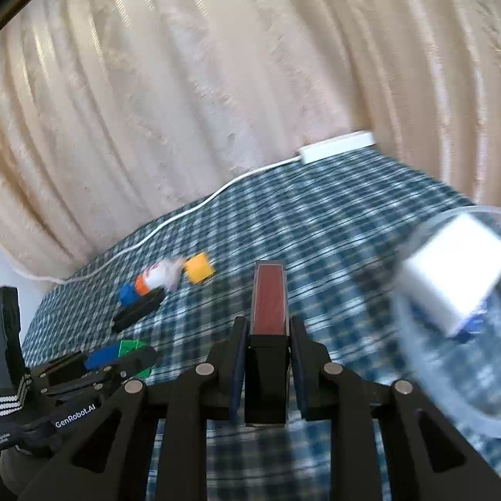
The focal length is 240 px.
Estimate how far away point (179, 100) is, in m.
0.369
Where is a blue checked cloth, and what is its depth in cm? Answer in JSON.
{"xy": [337, 218], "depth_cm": 29.9}
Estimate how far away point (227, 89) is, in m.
0.374
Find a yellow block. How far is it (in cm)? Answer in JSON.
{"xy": [197, 266], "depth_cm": 30.1}
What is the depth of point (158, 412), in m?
0.063
